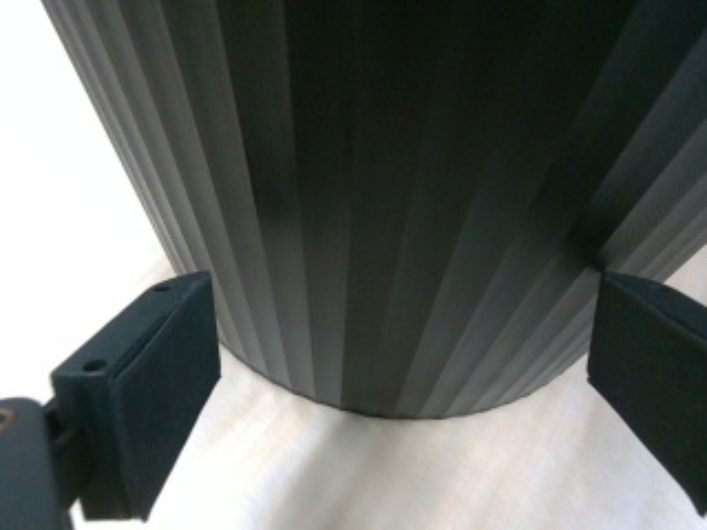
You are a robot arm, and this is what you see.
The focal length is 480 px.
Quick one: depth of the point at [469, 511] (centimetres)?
14.7 cm

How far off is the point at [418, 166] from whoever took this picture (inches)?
2.8 in

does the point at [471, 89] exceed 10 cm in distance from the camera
no

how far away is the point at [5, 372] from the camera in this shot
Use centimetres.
16.7 cm

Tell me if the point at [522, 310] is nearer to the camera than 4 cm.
no

